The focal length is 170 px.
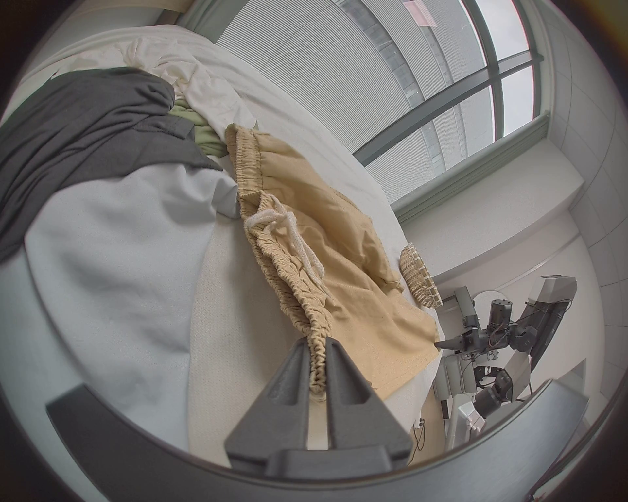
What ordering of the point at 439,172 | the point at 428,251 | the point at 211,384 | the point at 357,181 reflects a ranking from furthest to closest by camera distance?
the point at 428,251
the point at 439,172
the point at 357,181
the point at 211,384

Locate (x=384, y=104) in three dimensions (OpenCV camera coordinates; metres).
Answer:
(0.536, -1.116, 0.973)

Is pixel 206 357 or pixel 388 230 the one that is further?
pixel 388 230

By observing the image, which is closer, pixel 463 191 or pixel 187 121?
pixel 187 121

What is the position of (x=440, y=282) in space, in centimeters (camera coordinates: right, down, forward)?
(174.5, 43.5, 196.9)

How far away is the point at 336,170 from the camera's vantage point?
525 mm

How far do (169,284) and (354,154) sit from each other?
5.267ft

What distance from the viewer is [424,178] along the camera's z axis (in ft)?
5.032

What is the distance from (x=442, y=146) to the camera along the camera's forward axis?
1.198 metres

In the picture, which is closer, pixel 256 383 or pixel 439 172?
pixel 256 383

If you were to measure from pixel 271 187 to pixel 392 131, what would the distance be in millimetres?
1485

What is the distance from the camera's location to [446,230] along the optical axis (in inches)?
64.18

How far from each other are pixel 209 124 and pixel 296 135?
12.29 inches

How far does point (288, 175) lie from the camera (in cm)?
18.3

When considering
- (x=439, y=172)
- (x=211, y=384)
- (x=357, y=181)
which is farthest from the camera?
(x=439, y=172)

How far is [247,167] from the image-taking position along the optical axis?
0.551ft

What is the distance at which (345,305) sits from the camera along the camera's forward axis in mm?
220

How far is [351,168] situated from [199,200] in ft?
2.633

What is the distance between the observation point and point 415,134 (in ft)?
3.653

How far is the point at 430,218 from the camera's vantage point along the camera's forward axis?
1765 mm

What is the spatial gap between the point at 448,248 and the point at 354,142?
1.508 metres

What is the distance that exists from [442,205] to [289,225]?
2.258 m

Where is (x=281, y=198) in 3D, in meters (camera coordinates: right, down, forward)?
(-0.038, -0.062, 0.193)
